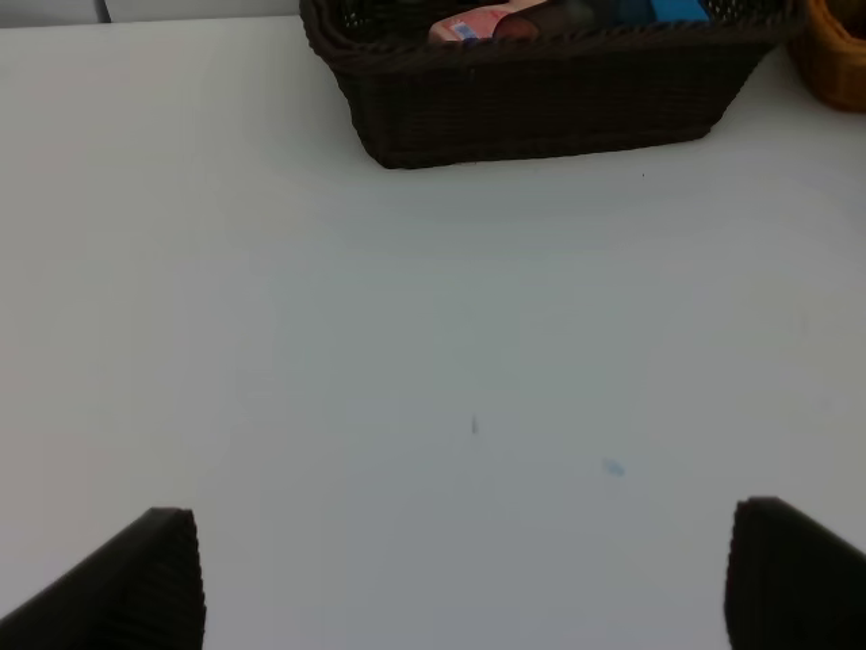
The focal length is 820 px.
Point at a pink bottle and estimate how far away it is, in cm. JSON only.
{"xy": [476, 23], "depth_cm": 58.0}
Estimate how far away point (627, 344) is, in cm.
45.0
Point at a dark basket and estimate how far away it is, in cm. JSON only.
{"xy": [614, 88], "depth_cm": 49.4}
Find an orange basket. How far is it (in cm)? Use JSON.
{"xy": [828, 53], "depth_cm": 55.1}
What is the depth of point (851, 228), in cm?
50.4
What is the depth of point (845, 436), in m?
0.418
